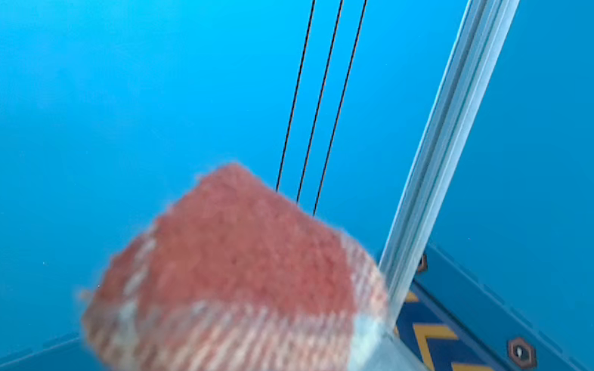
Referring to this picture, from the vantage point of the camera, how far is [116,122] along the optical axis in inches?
17.17

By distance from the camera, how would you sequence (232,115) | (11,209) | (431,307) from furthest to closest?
(431,307)
(232,115)
(11,209)

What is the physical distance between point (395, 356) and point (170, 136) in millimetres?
514

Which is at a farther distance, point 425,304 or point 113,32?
point 425,304

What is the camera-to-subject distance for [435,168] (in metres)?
0.749

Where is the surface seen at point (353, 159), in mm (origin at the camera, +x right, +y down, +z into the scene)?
(73, -33, 668)

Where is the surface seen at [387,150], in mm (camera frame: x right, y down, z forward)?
(124, -47, 704)

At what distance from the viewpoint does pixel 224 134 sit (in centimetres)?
51.7

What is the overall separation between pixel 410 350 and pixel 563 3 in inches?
21.76

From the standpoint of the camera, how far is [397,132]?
2.289ft

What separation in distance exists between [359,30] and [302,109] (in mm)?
102

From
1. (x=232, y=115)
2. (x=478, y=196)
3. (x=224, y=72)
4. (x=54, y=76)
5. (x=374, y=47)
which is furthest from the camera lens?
(x=478, y=196)

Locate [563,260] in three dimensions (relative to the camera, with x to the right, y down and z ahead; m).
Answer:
(0.334, 0.086, 0.647)

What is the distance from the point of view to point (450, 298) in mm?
799

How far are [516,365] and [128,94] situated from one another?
620mm

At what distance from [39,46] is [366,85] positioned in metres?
0.366

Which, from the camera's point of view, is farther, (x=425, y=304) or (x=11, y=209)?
(x=425, y=304)

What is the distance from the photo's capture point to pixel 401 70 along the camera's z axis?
63.7 centimetres

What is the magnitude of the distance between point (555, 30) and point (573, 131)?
0.375 feet

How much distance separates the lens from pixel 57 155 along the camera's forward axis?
0.419 metres

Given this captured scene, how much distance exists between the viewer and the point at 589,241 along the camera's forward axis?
2.025 feet

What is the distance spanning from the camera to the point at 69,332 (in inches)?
20.72
